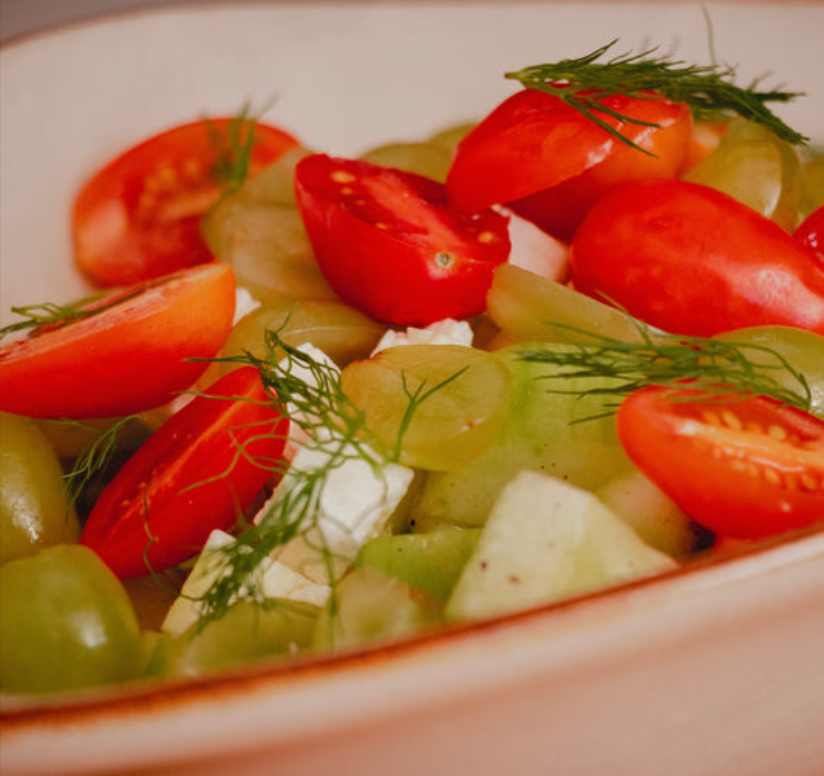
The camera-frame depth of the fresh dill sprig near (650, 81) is 20 centimeters.
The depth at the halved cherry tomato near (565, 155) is 19 centimeters.
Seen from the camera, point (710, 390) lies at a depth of 16 centimeters.
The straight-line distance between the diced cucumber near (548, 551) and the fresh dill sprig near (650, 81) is 7 centimeters.
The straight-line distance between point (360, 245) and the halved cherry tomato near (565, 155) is 3 centimeters.
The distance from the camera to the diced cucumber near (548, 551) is 15 centimeters.
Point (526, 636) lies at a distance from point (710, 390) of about 4 centimeters.
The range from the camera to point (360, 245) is 20 centimeters.
